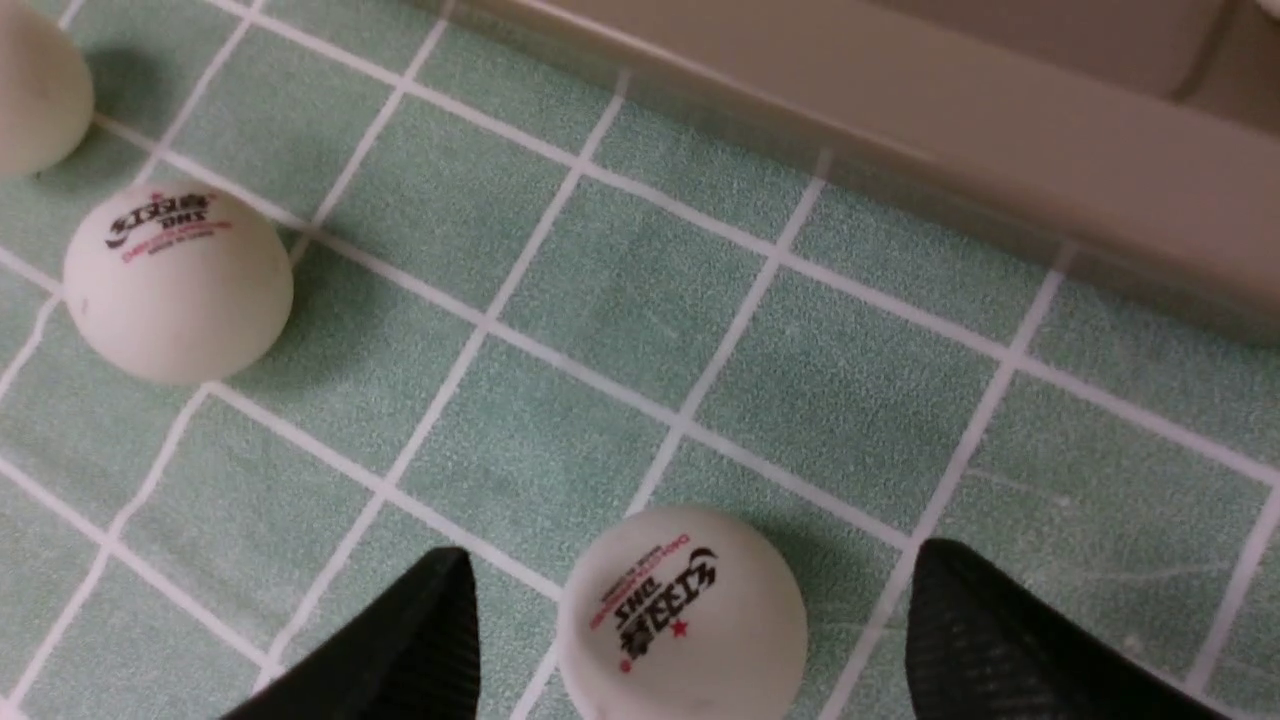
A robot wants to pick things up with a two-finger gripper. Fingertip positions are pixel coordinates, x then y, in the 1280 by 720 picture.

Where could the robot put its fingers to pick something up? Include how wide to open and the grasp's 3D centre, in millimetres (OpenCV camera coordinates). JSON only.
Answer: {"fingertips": [[151, 440], [303, 180]], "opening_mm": 61, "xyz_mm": [-89, -14, 188]}

